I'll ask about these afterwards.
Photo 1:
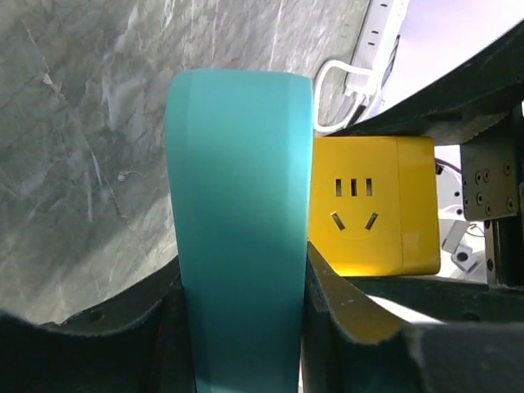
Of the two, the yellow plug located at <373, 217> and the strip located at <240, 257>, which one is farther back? yellow plug
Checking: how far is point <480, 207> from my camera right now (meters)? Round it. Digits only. 0.18
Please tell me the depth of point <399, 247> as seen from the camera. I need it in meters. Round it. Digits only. 0.16
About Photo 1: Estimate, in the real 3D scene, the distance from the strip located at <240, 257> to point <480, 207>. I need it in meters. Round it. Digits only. 0.14
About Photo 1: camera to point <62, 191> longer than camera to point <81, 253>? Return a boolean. false
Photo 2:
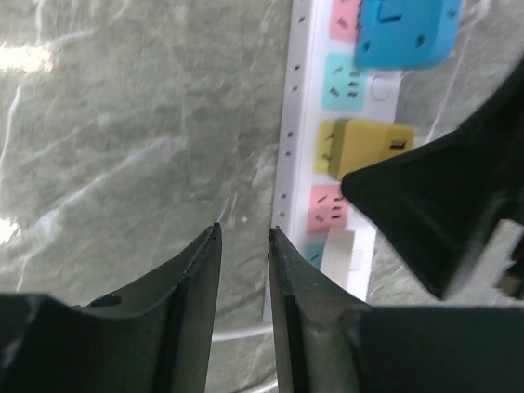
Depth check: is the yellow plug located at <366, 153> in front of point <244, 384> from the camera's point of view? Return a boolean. true
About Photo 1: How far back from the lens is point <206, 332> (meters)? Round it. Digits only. 0.10
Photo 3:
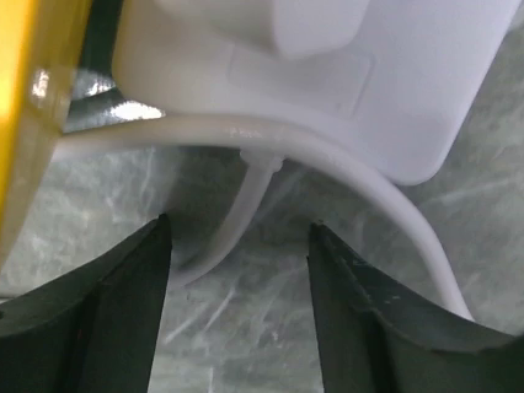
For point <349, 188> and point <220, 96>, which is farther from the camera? point <349, 188>
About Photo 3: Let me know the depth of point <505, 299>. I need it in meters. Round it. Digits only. 0.16
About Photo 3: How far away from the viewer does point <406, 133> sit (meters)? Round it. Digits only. 0.11
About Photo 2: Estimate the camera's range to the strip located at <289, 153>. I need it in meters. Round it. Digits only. 0.24
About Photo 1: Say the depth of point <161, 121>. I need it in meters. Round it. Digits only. 0.19
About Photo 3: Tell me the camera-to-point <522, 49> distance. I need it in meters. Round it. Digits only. 0.13
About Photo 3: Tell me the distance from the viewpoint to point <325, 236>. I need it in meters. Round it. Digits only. 0.13
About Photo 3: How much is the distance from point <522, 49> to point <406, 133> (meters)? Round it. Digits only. 0.05
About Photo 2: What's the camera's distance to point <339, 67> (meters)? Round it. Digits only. 0.23
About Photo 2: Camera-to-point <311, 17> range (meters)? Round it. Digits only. 0.21
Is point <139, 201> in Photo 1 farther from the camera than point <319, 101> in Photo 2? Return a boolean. false
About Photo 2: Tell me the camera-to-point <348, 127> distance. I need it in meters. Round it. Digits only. 0.22
